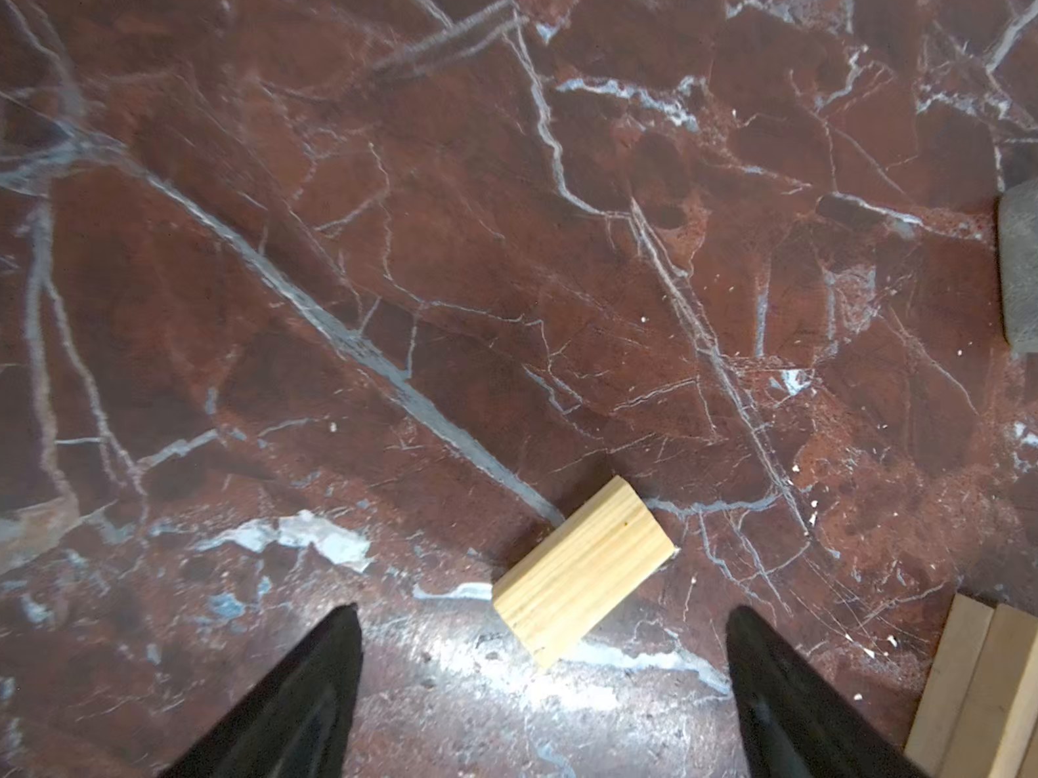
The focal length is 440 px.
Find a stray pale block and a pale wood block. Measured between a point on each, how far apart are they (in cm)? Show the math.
Stray pale block: at (1021, 651), depth ≈ 16.0 cm
Pale wood block: at (606, 550), depth ≈ 15.2 cm
Gap in the image plane ≈ 15.7 cm
Depth gap = 16.0 − 15.2 = 0.8 cm
Total distance = √(gap in the image plane² + depth gap²) = √(15.7² + 0.8²) = 15.7 cm
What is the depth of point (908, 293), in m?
0.184
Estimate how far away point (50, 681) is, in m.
0.143
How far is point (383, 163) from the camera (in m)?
0.157
